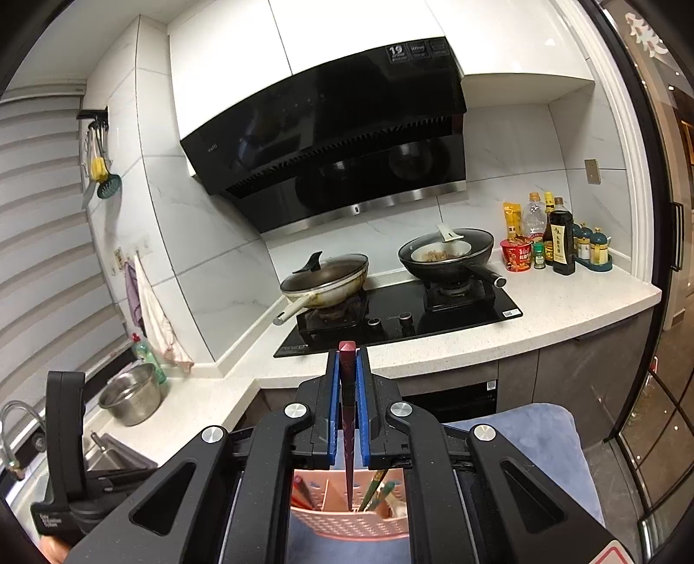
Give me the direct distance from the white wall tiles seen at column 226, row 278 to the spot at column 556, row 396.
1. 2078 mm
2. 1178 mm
2.
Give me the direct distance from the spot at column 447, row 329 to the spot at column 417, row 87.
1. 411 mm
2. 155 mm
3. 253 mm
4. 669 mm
4.
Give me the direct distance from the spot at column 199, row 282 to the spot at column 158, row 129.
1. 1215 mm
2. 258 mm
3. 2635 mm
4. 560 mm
4.
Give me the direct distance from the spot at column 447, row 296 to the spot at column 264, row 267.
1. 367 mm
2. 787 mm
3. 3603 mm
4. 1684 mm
2.
